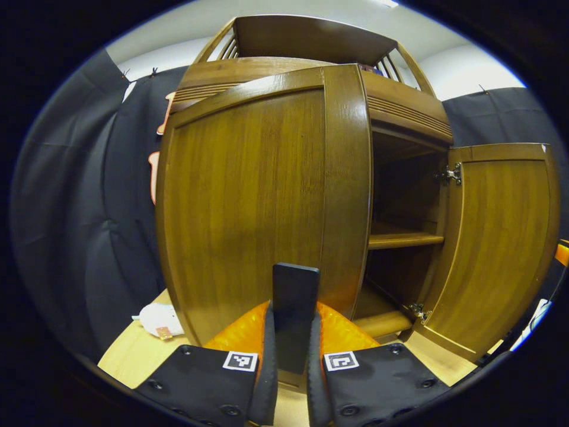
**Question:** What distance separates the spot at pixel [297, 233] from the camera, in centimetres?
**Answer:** I'd estimate 15.0 centimeters.

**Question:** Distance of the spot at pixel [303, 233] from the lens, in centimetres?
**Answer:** The spot at pixel [303, 233] sits about 14.8 centimeters away.

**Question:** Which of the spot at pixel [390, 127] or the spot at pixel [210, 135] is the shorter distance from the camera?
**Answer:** the spot at pixel [210, 135]

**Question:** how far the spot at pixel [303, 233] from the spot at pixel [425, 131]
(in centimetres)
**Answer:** Around 33.2 centimeters.

